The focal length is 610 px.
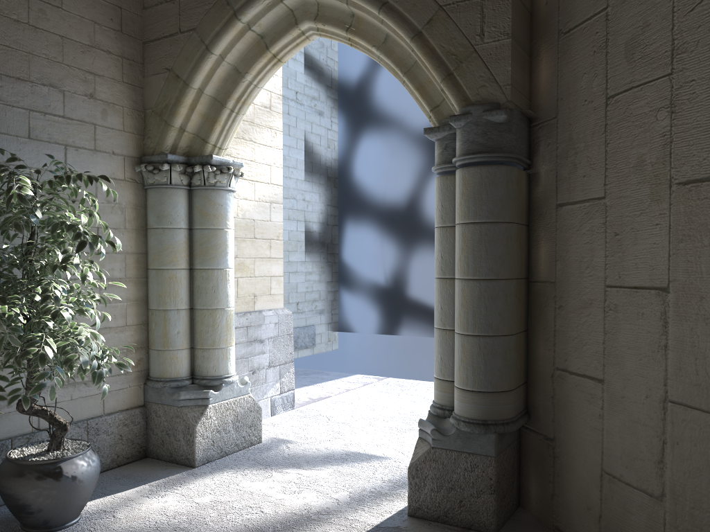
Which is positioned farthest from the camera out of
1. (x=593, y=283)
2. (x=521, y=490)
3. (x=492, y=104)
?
(x=521, y=490)

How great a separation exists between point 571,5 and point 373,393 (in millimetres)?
3653

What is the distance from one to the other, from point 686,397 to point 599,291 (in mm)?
520

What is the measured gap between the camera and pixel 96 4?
3.24 meters

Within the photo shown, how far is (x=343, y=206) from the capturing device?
5045 mm

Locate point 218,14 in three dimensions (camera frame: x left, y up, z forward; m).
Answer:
(0.71, 1.46, 3.21)

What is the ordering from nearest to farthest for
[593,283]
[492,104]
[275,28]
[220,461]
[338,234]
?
[593,283], [492,104], [275,28], [220,461], [338,234]

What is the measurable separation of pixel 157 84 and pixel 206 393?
5.77 feet

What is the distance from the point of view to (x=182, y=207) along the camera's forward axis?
3490mm

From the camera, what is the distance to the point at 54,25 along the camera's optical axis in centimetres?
303

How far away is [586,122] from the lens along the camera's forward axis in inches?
91.6

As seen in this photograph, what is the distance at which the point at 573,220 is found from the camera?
7.92ft

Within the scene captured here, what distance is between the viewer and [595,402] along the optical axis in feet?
7.52

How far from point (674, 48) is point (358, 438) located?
2830 millimetres

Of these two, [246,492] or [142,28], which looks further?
[142,28]

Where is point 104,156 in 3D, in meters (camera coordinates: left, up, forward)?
(1.35, 0.74, 3.30)

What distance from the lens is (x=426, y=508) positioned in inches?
105

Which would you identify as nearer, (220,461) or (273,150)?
(220,461)

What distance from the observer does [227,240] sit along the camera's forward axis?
3.57 metres

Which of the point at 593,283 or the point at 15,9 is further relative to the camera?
the point at 15,9

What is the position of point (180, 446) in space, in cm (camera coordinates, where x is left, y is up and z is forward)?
(97, -85, 342)

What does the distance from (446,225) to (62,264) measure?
160 cm

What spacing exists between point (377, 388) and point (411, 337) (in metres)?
3.93
